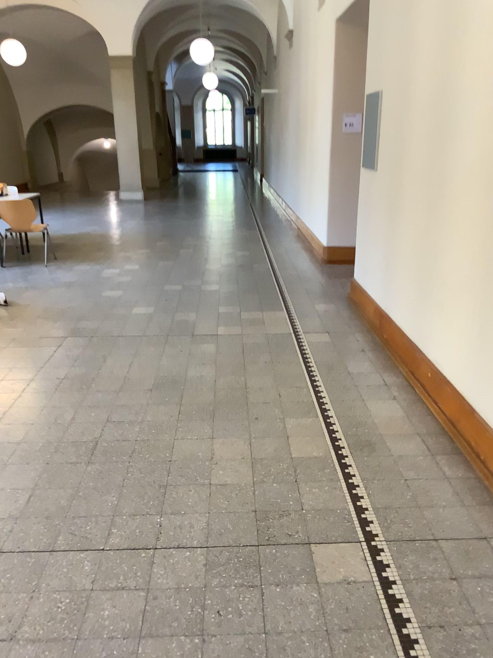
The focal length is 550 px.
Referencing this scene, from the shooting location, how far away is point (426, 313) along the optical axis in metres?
3.39

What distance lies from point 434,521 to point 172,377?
1.92 meters

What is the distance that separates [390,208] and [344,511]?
2.56 m

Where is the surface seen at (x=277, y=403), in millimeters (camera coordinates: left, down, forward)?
(-192, 491, 3279)

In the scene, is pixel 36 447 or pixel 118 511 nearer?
pixel 118 511

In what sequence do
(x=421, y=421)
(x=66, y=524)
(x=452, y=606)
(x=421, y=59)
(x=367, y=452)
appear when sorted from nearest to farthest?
(x=452, y=606)
(x=66, y=524)
(x=367, y=452)
(x=421, y=421)
(x=421, y=59)

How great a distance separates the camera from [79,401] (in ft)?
10.8

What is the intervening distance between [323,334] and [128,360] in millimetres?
1546

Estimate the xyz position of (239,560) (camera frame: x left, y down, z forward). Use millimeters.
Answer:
(25, 901, 2061)

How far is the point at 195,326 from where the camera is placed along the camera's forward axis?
4539 mm

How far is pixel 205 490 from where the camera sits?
8.09 ft

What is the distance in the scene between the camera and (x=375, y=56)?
4.44m

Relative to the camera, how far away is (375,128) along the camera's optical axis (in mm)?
4465

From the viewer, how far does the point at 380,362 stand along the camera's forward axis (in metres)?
3.86

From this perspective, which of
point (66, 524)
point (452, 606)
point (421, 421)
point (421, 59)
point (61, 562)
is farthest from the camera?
point (421, 59)

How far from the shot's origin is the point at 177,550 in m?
2.11

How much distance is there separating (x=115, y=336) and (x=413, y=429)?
242cm

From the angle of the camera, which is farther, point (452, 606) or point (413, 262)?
point (413, 262)

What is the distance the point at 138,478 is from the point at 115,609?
0.74 meters

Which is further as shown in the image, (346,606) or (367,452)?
(367,452)

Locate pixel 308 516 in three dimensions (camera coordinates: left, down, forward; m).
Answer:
(-0.26, 0.82, 2.29)

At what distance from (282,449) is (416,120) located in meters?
2.24

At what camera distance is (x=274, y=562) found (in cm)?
205
